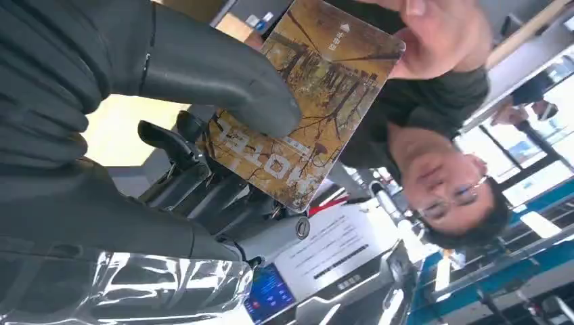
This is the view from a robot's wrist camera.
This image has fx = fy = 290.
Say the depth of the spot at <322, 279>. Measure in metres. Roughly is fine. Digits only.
7.5
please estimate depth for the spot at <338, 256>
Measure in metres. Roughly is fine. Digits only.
7.4
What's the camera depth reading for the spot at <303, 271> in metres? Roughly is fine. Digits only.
7.6
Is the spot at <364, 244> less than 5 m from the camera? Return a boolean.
False
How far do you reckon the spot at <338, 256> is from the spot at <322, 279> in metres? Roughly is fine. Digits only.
0.7
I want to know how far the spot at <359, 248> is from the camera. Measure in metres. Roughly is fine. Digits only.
7.3
